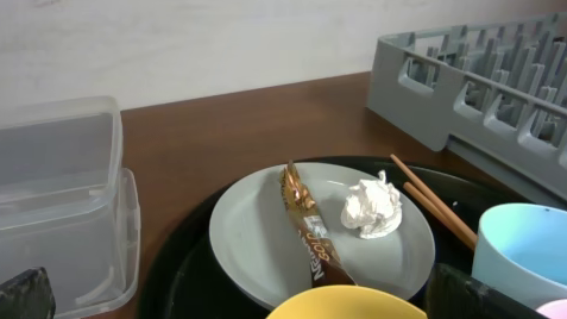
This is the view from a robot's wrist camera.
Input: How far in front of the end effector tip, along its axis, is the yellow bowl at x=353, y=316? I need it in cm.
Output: about 10.1 cm
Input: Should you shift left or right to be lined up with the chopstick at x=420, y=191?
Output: right
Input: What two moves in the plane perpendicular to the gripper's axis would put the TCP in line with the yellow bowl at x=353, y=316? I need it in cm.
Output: right by 7.1 cm, down by 12.7 cm
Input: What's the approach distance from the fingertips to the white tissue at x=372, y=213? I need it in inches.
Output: about 7.9 in
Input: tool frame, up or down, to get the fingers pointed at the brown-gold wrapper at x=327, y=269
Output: down
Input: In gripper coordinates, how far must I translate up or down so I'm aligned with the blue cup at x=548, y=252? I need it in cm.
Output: down by 9.4 cm
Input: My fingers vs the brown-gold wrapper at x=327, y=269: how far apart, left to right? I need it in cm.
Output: right by 6.2 cm
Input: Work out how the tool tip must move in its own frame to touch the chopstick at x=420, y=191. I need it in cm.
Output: right by 17.6 cm, down by 13.0 cm, forward by 25.3 cm
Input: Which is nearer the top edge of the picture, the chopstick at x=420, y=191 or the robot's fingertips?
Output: the chopstick at x=420, y=191
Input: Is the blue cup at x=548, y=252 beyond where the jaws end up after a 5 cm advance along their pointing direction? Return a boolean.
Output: true
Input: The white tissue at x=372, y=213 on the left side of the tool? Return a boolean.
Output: false
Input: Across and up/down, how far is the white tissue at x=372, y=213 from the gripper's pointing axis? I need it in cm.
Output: right by 11.1 cm, down by 12.0 cm
